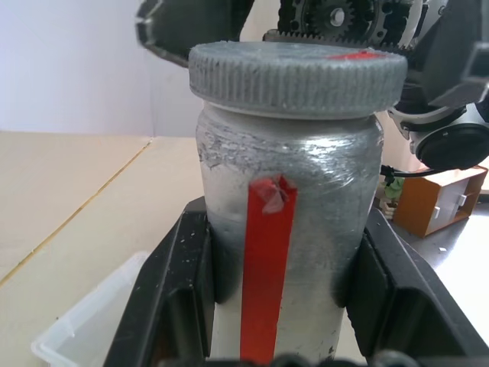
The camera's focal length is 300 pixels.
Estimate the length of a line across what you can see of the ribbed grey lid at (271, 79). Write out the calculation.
Actual span ~ 4.3 cm
Edge pixels: (189, 74), (401, 87)
Span in pixels = sqrt((401 - 189)**2 + (87 - 74)**2) = 212 px
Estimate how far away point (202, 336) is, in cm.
6.6
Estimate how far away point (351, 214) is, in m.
0.06
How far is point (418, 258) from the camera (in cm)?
6.5
